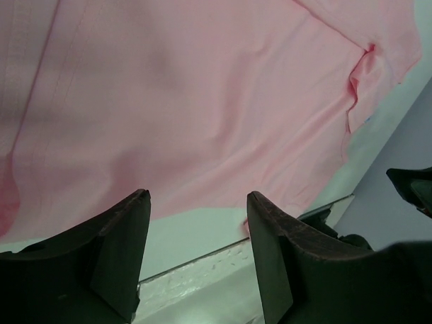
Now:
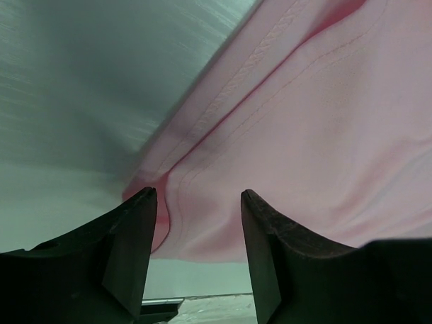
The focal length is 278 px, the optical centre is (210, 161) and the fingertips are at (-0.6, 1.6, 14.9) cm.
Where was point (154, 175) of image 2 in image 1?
out of view
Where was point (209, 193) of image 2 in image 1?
[73, 162]
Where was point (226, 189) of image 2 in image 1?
[93, 154]
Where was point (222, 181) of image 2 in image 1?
[82, 149]
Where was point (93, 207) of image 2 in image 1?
out of view
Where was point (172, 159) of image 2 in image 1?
[4, 138]
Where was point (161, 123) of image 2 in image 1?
out of view
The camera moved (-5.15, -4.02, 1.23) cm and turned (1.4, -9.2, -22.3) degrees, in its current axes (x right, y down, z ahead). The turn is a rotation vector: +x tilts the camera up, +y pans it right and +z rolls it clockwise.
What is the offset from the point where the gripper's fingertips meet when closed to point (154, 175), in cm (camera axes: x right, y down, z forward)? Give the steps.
In image 1: out of view, so can't triangulate
Depth ≈ 15.3 cm
Right of the camera = (x - centre x) · depth / focal length = (154 - 210) · 15.3 / 278 = -3.1 cm
Down from the camera = (y - centre y) · depth / focal length = (175 - 161) · 15.3 / 278 = 0.8 cm
From the fingertips = (right, down, depth) - fingertips = (-3.1, 0.8, 15.3) - (-0.6, 1.6, 14.9) = (-2.5, -0.8, 0.4) cm
Between the fingers? maybe
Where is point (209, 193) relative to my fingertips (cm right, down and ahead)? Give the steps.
In image 1: (73, 162)
Lens distortion: small
Corrected for the turn = (73, 162) rotated by (-1.4, 9.2, 22.3) degrees = (132, 128)
Shift in x = 132 - 209 = -77 px
Pixels from centre = 132 - 210 = -78 px
Depth = (focal length · move right - pixels from centre · move ahead) / shift = (278 · (-5.15) - (-78) · 1.23) / (-77) = (-1431.7 - (-95.94)) / (-77) = -1335.76 / (-77) = 17.3 cm
Right of the camera = (x - centre x) · depth / focal length = (209 - 210) · 17.3 / 278 = -0.1 cm
Down from the camera = (y - centre y) · depth / focal length = (193 - 161) · 17.3 / 278 = 2.0 cm
From the fingertips = (right, down, depth) - fingertips = (-0.1, 2.0, 17.3) - (-0.6, 1.6, 14.9) = (0.5, 0.4, 2.4) cm
Between the fingers? no
